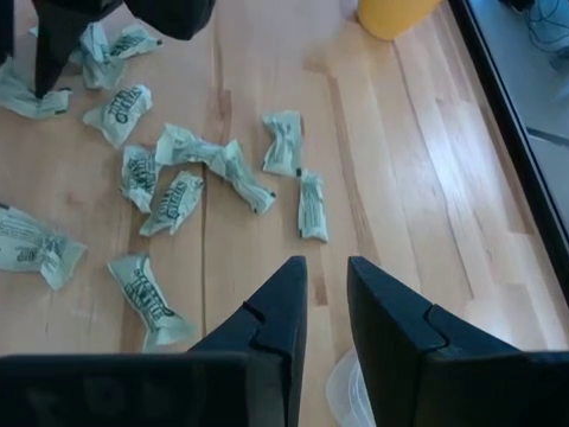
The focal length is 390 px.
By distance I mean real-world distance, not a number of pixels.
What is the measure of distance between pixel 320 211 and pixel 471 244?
0.537ft

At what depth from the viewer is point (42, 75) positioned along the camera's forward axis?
233 millimetres

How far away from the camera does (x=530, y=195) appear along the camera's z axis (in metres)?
0.418

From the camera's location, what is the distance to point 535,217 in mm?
409

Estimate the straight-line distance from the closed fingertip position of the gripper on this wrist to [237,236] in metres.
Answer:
0.161

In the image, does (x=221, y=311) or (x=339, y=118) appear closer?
(x=221, y=311)

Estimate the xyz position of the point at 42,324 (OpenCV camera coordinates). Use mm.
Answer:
(-123, 56, 200)

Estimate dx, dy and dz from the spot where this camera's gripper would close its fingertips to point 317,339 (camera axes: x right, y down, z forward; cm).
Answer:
(0.7, 6.5, 14.5)

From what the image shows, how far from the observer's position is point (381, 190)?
33.5 centimetres

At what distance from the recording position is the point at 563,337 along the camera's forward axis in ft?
1.140

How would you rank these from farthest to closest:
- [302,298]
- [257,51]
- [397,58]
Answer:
1. [397,58]
2. [257,51]
3. [302,298]

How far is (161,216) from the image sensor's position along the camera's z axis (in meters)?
0.237

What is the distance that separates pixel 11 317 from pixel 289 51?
0.303 m

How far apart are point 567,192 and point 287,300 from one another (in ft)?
8.488

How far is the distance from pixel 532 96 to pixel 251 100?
278.6 cm

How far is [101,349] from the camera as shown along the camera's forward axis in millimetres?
205

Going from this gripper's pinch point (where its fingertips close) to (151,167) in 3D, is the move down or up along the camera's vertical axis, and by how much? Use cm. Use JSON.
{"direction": "up", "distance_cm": 4.7}

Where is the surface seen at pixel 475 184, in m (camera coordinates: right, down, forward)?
(0.200, -0.030, 0.394)

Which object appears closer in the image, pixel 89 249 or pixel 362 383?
pixel 89 249

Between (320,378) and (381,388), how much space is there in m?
0.177

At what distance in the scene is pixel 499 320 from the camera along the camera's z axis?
0.325m

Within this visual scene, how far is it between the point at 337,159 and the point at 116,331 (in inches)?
8.35

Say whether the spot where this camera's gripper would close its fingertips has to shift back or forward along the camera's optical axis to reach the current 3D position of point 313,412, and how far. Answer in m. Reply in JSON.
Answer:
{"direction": "forward", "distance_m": 0.125}

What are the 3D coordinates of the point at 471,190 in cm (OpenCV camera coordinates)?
(19.1, -2.4, 38.7)

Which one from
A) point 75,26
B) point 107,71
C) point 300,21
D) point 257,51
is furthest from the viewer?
point 300,21

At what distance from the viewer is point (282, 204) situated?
11.37 inches
